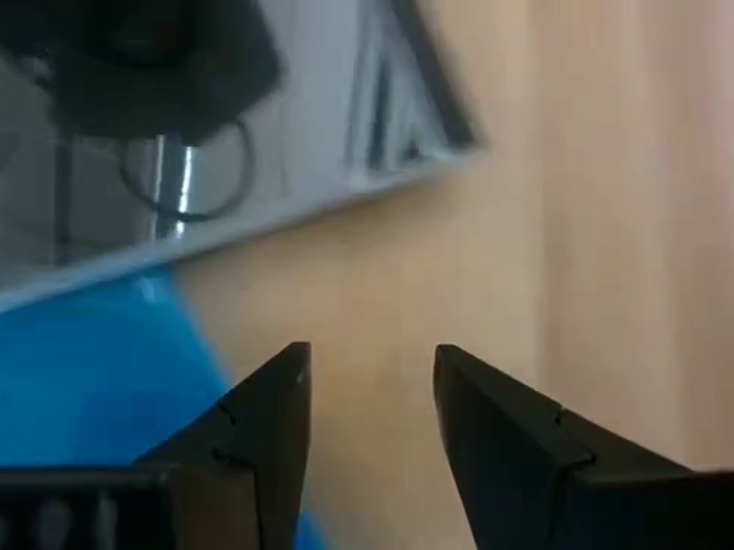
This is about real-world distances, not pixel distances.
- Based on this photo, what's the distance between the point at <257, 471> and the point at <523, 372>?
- 5.2 inches
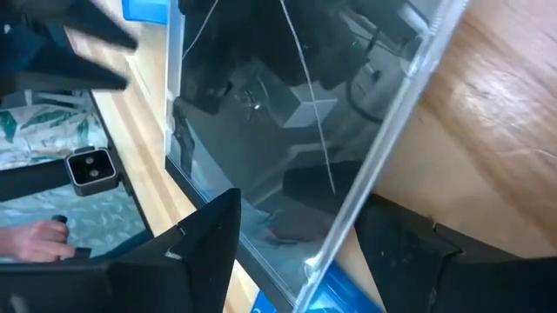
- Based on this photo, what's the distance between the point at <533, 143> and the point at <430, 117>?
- 0.9 inches
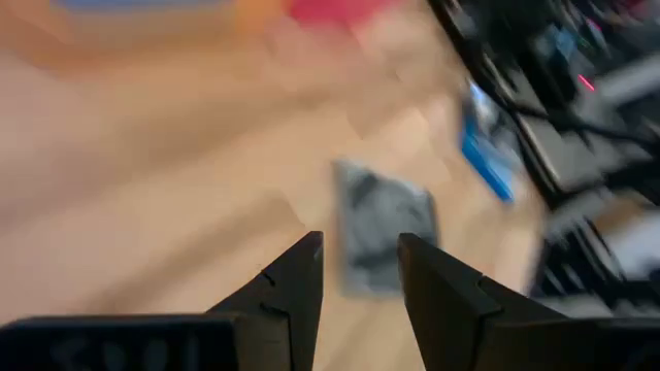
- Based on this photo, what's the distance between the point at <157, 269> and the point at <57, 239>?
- 2.2 inches
